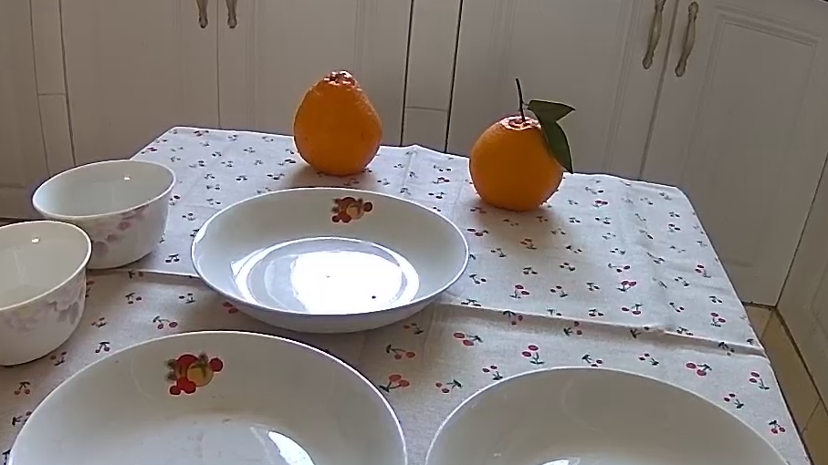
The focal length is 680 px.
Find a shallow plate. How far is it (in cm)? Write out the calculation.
Position in the image: (304, 259)
Endpoints: (193, 260), (466, 260)
Size in pixels = 466 - 193 = 273 px
Physical size ~ 18.0 cm
Depth = focal length * physical size / size in pixels = 680 * 18.0 / 273 = 44.8 cm
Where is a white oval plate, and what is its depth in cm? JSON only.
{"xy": [309, 444], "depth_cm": 32.3}
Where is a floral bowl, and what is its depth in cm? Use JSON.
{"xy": [10, 284], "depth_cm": 37.1}
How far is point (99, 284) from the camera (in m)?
0.43
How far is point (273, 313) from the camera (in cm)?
36.8
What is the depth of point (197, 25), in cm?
114.6
